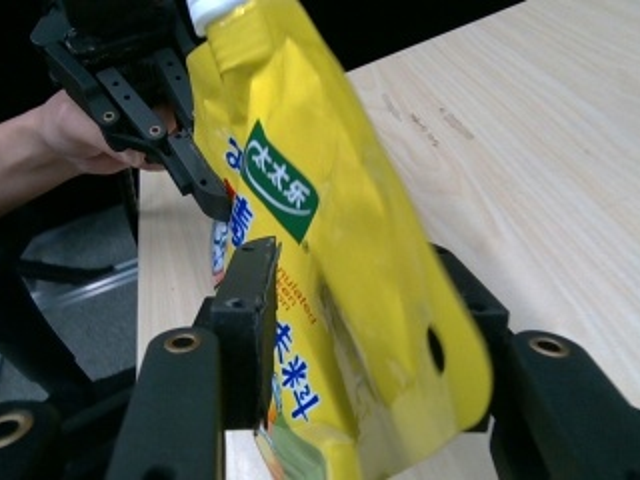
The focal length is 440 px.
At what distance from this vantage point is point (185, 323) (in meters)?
0.301

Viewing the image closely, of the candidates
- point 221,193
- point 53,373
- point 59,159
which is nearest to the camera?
point 221,193

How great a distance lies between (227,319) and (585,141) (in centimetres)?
33.3

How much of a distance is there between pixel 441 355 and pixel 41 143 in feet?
1.062

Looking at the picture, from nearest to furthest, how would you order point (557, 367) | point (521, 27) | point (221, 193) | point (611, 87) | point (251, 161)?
1. point (557, 367)
2. point (251, 161)
3. point (221, 193)
4. point (611, 87)
5. point (521, 27)

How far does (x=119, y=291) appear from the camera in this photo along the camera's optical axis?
122.5 centimetres

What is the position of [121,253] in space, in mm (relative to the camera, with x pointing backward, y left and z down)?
(-1327, 624, 41)

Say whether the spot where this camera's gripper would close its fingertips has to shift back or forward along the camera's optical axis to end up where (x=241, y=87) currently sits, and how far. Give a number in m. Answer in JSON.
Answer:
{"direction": "forward", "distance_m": 0.027}

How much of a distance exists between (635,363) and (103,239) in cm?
145.9

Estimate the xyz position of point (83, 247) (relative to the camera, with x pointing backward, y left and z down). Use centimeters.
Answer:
(-139.3, 78.5, 2.3)

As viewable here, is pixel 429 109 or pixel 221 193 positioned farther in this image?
pixel 429 109

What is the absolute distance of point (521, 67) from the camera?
0.393m

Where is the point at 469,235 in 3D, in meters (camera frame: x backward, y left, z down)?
(-0.293, -0.098, -0.003)

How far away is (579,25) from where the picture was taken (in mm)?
412

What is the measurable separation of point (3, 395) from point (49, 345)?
2.756 ft

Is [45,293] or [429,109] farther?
[45,293]

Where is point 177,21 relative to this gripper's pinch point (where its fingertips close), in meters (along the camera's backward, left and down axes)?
(-0.110, 0.077, -0.122)

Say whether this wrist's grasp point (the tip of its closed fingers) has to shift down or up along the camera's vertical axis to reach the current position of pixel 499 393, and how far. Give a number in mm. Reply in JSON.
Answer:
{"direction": "down", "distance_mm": 19}

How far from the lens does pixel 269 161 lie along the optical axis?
11.4 cm

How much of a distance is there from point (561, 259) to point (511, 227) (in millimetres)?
36

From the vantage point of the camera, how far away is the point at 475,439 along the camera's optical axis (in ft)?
0.711

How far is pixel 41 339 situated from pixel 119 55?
16.36 inches

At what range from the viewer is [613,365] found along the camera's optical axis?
22.3 cm

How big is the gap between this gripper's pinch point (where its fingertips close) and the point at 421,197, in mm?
227

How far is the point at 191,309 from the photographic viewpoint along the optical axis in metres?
0.308

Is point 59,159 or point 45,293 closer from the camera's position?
point 59,159

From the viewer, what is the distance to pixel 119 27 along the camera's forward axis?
0.702 feet
